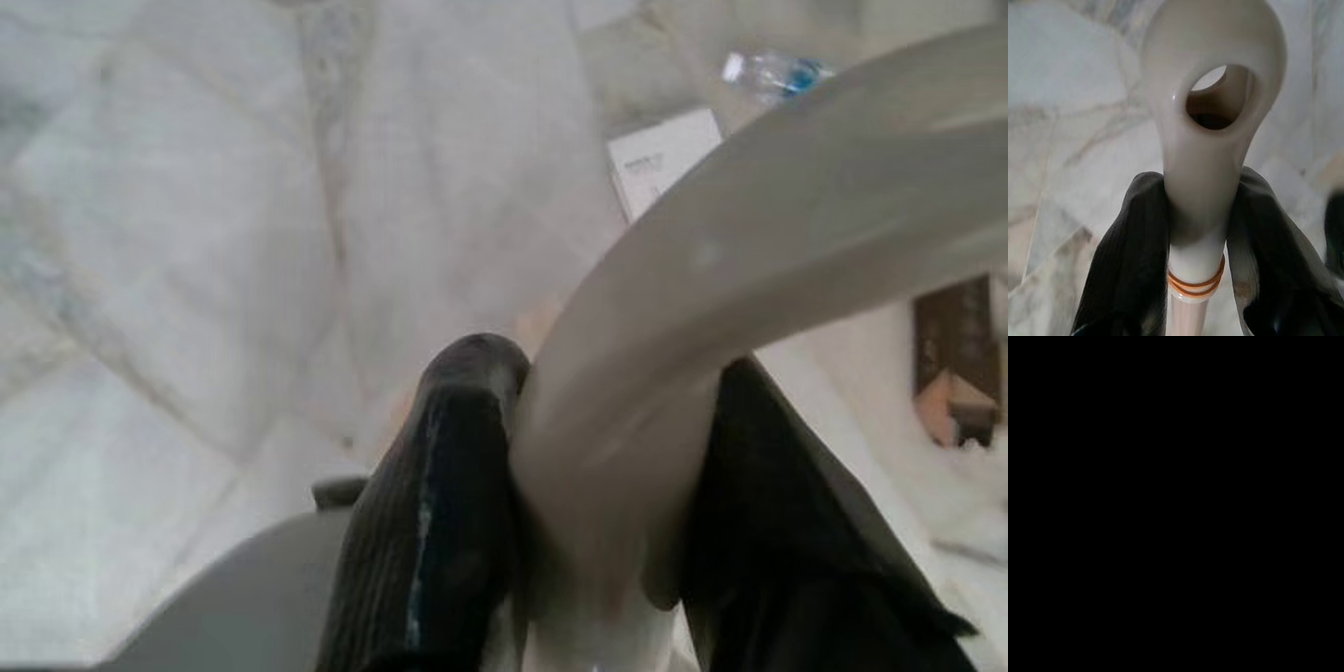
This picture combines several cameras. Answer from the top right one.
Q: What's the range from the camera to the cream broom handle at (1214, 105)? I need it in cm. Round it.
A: Roughly 7 cm from the viewpoint.
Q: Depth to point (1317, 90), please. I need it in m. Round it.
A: 0.64 m from the camera.
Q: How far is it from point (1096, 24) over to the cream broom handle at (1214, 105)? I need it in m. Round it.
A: Looks like 0.75 m.
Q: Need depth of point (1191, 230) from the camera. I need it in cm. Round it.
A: About 8 cm.
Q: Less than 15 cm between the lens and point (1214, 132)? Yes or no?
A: Yes
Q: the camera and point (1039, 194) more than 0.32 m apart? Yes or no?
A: Yes
